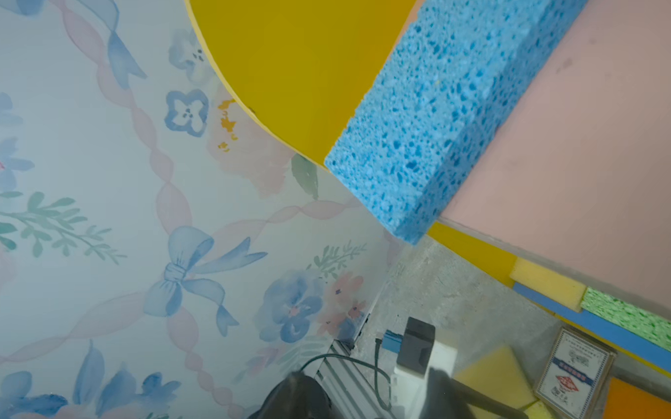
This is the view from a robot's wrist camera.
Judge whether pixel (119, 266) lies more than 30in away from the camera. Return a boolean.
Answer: False
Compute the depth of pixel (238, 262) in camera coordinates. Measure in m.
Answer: 0.579m.
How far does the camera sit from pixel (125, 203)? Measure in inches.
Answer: 18.7in.
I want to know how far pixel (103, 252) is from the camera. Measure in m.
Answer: 0.483m.
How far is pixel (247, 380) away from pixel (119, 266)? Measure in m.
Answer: 0.316m.
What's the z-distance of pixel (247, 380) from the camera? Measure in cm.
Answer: 66.6cm.
